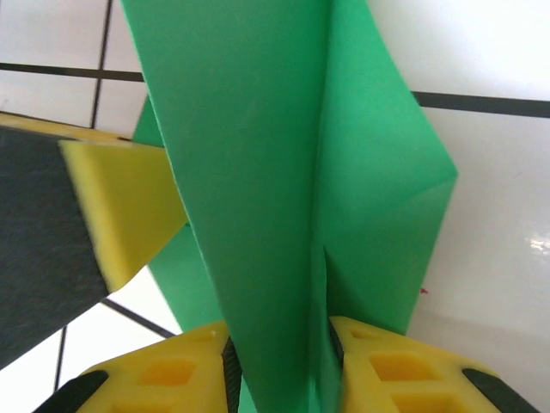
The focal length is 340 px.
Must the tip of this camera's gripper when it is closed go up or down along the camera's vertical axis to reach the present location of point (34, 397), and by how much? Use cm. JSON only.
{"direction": "down", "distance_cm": 6.6}

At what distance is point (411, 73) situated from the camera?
0.094m

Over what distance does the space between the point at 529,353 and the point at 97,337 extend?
6.49 inches

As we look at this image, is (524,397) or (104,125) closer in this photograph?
(524,397)

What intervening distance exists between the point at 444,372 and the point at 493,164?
5.4cm

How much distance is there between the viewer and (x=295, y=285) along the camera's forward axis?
8.5 cm

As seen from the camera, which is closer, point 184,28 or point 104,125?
point 184,28

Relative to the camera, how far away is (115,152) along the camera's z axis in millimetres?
75

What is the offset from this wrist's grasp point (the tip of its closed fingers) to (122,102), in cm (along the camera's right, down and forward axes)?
(-6.9, -8.1, 5.5)

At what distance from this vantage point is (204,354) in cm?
7.0

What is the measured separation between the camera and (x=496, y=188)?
0.281ft

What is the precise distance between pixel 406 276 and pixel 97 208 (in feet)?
0.248

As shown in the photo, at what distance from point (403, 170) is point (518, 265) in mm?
37

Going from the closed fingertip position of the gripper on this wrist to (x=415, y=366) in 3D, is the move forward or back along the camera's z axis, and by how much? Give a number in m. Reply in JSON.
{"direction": "back", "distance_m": 0.024}

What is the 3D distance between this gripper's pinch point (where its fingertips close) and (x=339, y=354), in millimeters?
24

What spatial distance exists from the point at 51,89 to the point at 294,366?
0.582ft

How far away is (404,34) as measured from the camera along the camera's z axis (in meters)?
0.095

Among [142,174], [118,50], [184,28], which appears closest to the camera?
[184,28]

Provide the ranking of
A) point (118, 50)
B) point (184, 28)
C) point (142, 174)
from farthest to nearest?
point (118, 50) → point (142, 174) → point (184, 28)

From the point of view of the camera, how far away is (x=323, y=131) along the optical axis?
0.088m

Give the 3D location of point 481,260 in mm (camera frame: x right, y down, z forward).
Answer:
(54, 13, 87)

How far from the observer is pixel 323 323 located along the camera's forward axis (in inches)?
3.41

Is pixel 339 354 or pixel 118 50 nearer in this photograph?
pixel 339 354

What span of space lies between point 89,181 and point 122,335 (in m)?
0.103

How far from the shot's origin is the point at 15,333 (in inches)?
2.82

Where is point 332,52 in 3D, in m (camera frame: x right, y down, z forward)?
(0.015, -0.040, 0.087)

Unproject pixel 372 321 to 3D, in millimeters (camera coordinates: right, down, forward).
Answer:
(26, 29, 89)
